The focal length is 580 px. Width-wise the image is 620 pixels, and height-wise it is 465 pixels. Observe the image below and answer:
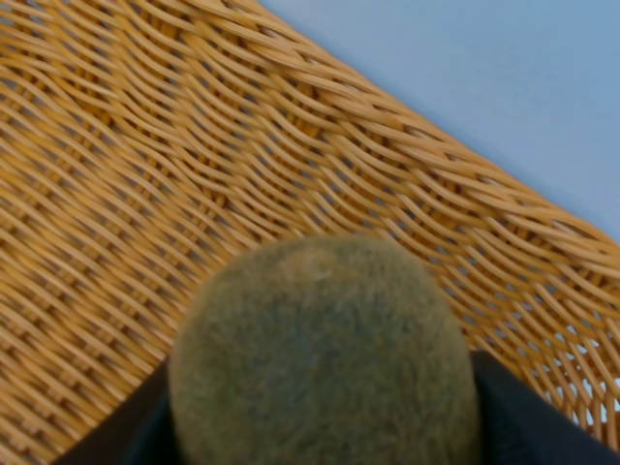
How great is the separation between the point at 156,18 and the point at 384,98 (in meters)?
0.07

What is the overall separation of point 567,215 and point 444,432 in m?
0.10

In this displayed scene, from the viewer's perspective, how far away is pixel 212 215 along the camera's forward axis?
19.2cm

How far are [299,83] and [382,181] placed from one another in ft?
0.12

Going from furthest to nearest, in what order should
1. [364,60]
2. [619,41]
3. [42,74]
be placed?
[42,74] > [364,60] > [619,41]

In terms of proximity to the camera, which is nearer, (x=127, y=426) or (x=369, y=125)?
(x=127, y=426)

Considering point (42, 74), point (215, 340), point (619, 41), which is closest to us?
point (215, 340)

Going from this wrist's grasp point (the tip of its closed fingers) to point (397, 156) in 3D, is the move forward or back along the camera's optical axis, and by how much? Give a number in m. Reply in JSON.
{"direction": "forward", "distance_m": 0.044}

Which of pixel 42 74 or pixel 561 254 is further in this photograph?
pixel 42 74

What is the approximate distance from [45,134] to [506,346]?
166mm

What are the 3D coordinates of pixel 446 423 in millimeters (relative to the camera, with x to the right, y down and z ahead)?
(20, 28, 87)

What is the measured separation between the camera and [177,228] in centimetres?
19.2

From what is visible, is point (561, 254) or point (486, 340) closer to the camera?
point (561, 254)

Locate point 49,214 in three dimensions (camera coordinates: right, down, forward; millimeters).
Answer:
(-82, -7, 187)

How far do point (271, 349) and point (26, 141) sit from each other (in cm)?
14.5

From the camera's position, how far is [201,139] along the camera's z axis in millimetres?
188

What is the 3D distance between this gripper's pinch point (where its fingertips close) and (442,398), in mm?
36

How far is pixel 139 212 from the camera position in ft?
0.63

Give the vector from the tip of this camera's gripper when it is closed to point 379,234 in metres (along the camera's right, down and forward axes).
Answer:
(0.017, -0.031, 0.063)

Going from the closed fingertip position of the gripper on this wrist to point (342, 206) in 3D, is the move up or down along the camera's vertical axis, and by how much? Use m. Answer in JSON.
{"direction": "up", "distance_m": 0.040}

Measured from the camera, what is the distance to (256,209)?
0.624 feet

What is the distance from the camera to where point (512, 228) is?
165 mm

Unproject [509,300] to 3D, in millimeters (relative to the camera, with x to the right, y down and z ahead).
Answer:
(61, 20, 180)

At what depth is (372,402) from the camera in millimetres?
84

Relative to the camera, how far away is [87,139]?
0.20 meters

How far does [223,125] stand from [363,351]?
0.11 meters

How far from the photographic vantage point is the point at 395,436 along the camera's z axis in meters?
0.08
